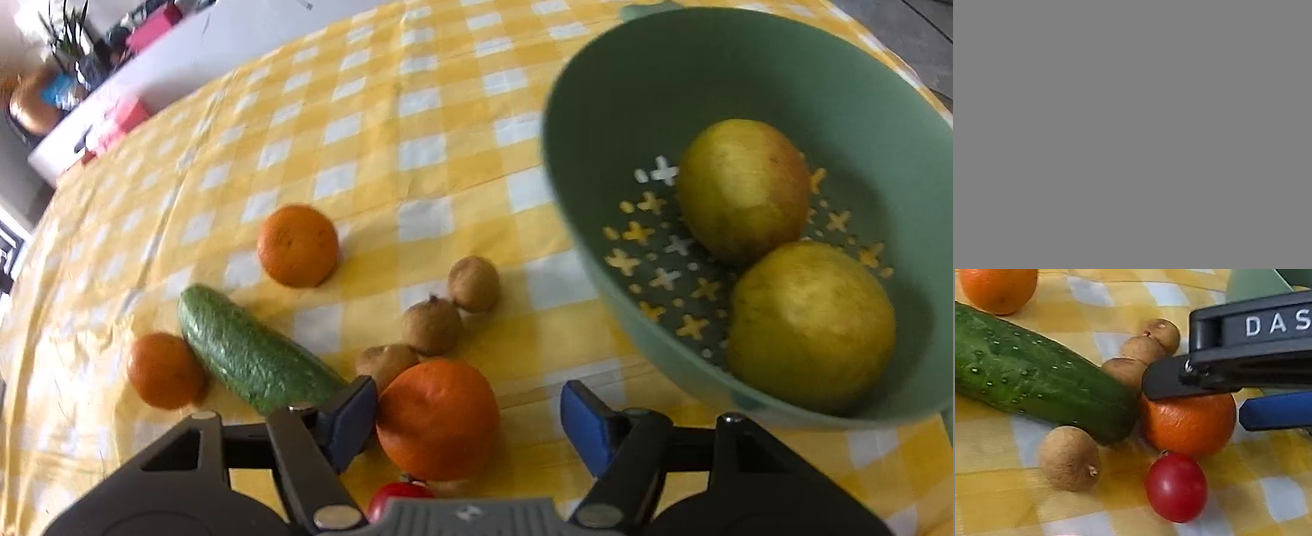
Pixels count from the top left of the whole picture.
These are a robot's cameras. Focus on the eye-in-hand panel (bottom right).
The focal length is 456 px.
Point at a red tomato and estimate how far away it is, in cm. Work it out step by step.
Position in the image: (1175, 487)
Endpoints: (1146, 475), (1206, 501)
Span in pixels = √((1206 - 1146)² + (501 - 475)²) = 65 px
Physical span ≈ 2.9 cm
Distance from the camera = focal length × physical span / span in pixels = 456 × 2.9 / 65 = 20.3 cm
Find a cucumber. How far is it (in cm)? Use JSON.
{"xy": [984, 359], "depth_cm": 18.1}
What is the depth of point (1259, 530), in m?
0.215
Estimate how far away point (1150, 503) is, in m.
0.200
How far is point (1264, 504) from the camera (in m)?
0.226
